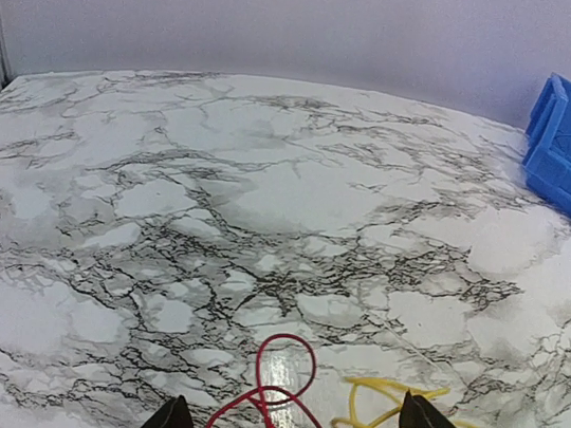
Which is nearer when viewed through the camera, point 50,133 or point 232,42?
point 50,133

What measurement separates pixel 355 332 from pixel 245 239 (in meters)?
0.09

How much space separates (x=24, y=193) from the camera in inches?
9.08

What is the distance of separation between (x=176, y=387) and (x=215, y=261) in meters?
0.08

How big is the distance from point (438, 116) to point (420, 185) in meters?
0.18

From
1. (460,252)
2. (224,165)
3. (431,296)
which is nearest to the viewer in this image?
(431,296)

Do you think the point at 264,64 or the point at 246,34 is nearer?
the point at 246,34

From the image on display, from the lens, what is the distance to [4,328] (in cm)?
15.5

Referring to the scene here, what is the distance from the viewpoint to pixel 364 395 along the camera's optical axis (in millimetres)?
166

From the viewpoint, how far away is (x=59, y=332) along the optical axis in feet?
0.53

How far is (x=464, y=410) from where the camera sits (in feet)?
0.53

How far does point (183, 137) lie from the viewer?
30.8 centimetres

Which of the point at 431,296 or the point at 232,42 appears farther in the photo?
the point at 232,42

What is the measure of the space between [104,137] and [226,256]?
0.18 metres

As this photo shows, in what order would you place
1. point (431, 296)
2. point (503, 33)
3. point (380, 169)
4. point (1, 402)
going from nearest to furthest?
point (1, 402), point (431, 296), point (380, 169), point (503, 33)

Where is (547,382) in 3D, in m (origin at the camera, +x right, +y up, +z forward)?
(0.178, -0.112, 0.178)

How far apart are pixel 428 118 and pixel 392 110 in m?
0.05

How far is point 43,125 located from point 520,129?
666 millimetres

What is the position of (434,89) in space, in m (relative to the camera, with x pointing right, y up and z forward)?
(0.222, 0.190, 0.486)

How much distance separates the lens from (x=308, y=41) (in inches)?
17.08

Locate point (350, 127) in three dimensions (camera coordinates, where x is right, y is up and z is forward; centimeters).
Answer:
(6.8, 9.2, 36.7)

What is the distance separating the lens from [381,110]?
416 mm

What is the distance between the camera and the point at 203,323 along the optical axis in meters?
0.18
